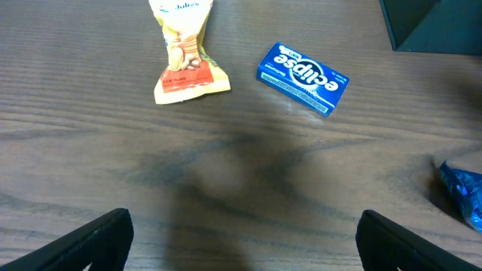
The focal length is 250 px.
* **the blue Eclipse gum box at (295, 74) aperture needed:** 38 mm
